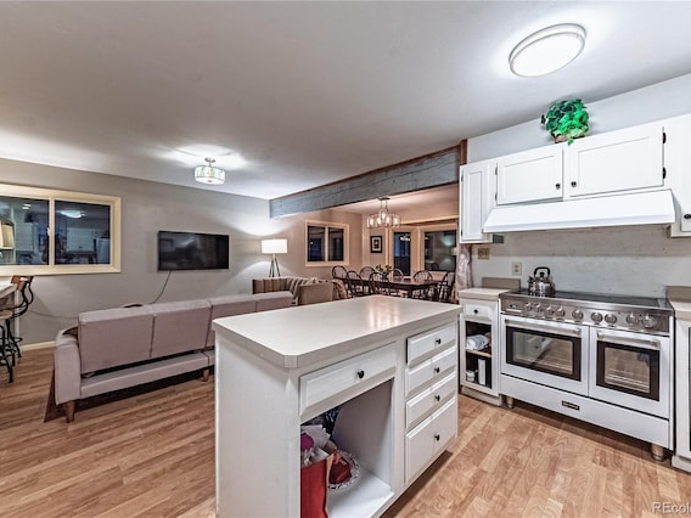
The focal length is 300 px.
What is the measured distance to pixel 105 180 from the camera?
14.3ft

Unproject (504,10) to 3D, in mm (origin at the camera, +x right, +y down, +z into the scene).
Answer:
(741, -1163, 1416)

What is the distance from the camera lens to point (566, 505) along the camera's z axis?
4.92 ft

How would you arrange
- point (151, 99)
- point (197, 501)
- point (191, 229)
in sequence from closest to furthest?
point (197, 501), point (151, 99), point (191, 229)

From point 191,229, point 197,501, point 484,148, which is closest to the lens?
point 197,501

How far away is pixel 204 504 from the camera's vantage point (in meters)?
1.49

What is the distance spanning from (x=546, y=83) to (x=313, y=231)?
19.2 feet

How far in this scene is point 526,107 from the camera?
2374 millimetres

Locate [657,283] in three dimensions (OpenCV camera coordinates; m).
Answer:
(2.19, 0.17, 2.14)

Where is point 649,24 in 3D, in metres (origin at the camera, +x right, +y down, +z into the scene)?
(1.54, -1.19, 1.54)

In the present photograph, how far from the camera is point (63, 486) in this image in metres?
1.58

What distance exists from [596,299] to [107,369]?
3.75 m

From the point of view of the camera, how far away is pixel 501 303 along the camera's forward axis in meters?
2.43

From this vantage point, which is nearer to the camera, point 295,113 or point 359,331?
point 359,331

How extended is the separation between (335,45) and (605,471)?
2852 mm

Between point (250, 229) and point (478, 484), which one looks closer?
point (478, 484)

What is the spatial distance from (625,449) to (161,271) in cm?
574

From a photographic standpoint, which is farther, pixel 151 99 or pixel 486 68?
pixel 151 99

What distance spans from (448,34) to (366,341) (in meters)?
1.62

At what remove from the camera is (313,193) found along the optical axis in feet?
17.2

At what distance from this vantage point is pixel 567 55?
1.67 m

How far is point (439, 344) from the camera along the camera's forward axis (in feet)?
5.40

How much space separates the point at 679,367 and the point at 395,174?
299 cm
